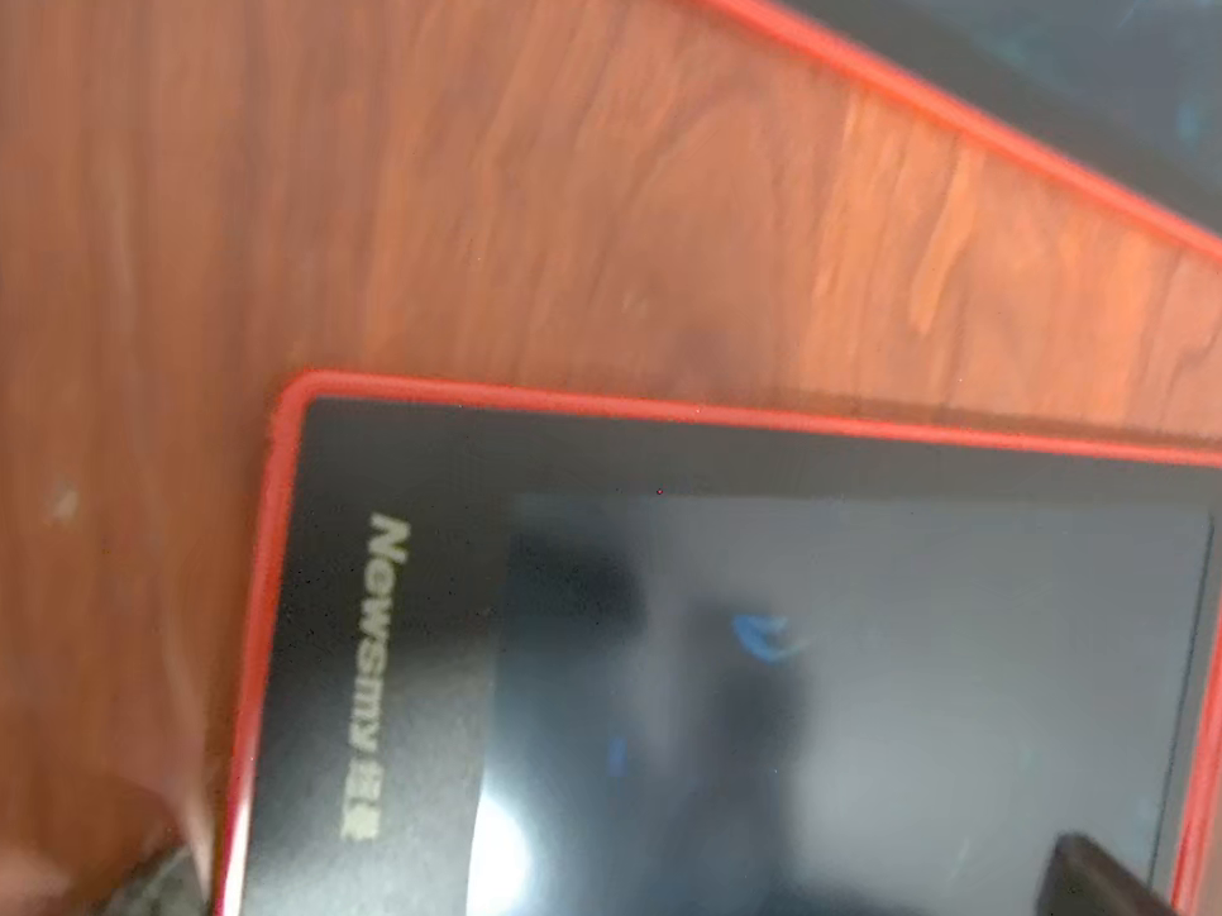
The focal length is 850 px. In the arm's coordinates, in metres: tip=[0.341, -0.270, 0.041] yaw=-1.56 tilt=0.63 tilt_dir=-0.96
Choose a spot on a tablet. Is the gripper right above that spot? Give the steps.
Tablet: pixel (702, 691)
Going straight down, the gripper lands at: (554, 773)
Gap right in the image ~ 0.024 m
Gap up in the image ~ 0.005 m
Image right, in the arm's axes = (cos(yaw), sin(yaw)) = (cos(-1.56), sin(-1.56)) = (0.011, -1.000)
Image up, in the arm's axes = (-sin(yaw), cos(yaw)) = (1.000, 0.011)
Move = gap right * image right + gap up * image up = 0.024 * (0.011, -1.000) + 0.005 * (1.000, 0.011) = (0.005, -0.024) m
New position = tip + move = (0.341, -0.270) + (0.005, -0.024) = (0.346, -0.294) m
Length of the move = sqrt(0.005**2 + (-0.024)**2) = 0.025 m
Lined up (within 0.02 m)? 0.025 >= 0.02, so no
